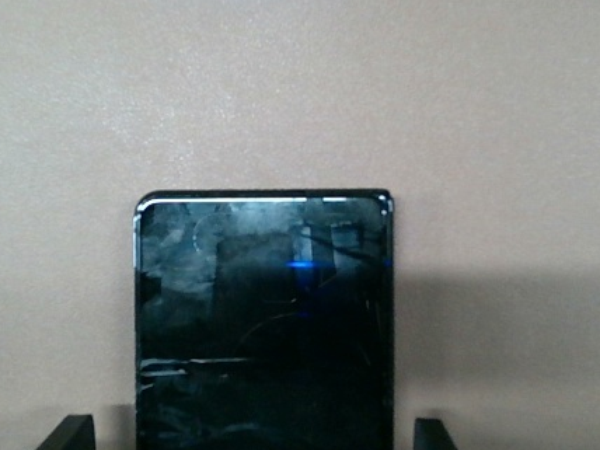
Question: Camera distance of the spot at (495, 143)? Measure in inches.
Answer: About 6.2 inches

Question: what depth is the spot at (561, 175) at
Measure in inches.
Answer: About 6.2 inches

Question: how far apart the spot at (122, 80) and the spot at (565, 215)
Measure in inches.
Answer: About 5.3 inches

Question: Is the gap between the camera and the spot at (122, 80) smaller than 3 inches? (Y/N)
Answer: N

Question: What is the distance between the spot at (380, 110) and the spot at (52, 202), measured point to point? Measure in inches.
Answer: About 4.0 inches

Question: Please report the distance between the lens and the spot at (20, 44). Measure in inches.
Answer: About 6.3 inches

